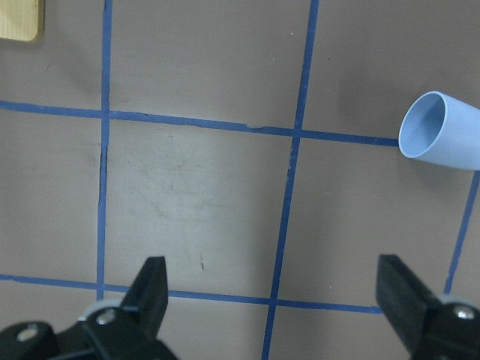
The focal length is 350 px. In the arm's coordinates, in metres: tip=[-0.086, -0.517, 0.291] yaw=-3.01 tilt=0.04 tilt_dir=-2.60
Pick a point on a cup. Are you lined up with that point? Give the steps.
Cup: pixel (437, 142)
Where the gripper would land: (251, 165)
Gap right in the picture ≈ 0.195 m
Gap up in the picture ≈ 0.032 m
Picture right, in the arm's axes = (cos(yaw), sin(yaw)) = (cos(-3.01), sin(-3.01)) = (-0.991, -0.131)
Picture up, in the arm's axes = (-sin(yaw), cos(yaw)) = (0.131, -0.991)
Move = gap right × picture right + gap up × picture up = 0.195 × (-0.991, -0.131) + 0.032 × (0.131, -0.991) = (-0.189, -0.057) m
Target = tip + move = (-0.086, -0.517) + (-0.189, -0.057) = (-0.275, -0.574) m
Distance to move = √((-0.189)² + (-0.057)²) = 0.197 m
Lined up (within 0.02 m)? 0.197 ≥ 0.02, so no
